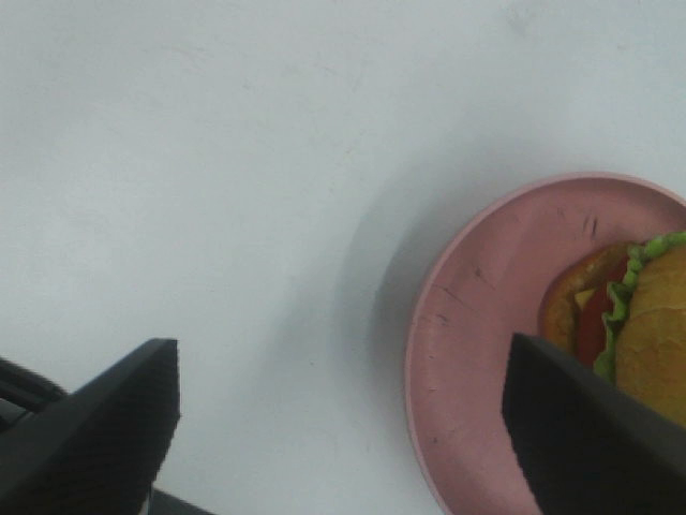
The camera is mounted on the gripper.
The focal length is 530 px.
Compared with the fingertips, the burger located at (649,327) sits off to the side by 13 cm right.
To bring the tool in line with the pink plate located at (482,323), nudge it right.
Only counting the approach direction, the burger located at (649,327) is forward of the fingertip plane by 9 cm.
